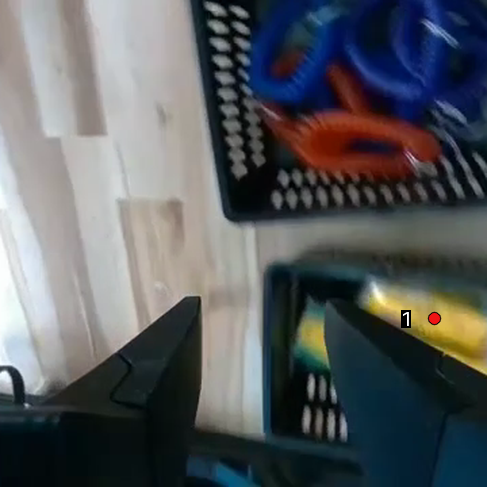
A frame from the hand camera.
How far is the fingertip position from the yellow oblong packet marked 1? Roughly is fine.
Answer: 144 mm from the fingertips.
